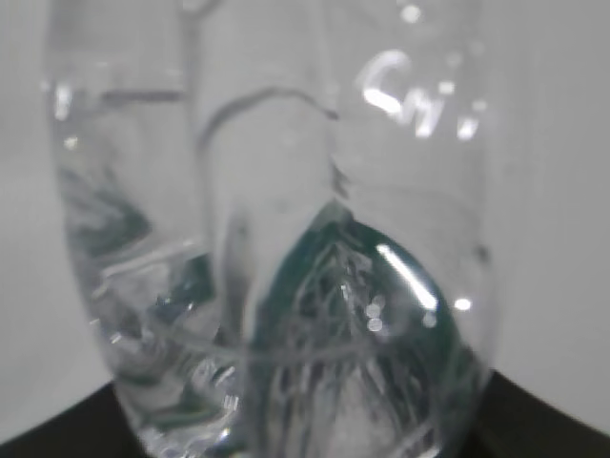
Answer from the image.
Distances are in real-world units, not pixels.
The estimated distance from the spot at pixel (110, 393) to the spot at pixel (51, 211) is 20 centimetres.
Seen from the camera, the spot at pixel (51, 211) lies at a depth of 24 centimetres.
Measured from the camera, the farther of the spot at pixel (11, 90) and the spot at pixel (537, 442) is the spot at pixel (11, 90).
The camera's distance to the spot at pixel (84, 365) is greater than its distance to the spot at pixel (510, 441) by 20 centimetres.
The camera sees the spot at pixel (110, 393) at a depth of 7 centimetres.
The estimated depth of the spot at pixel (149, 435) from the camera is 6 centimetres.
The real-world distance between the spot at pixel (11, 90) and the spot at pixel (84, 365) is approximately 15 centimetres.
The vector from the spot at pixel (149, 435) to the spot at pixel (537, 442) has a length of 5 centimetres.
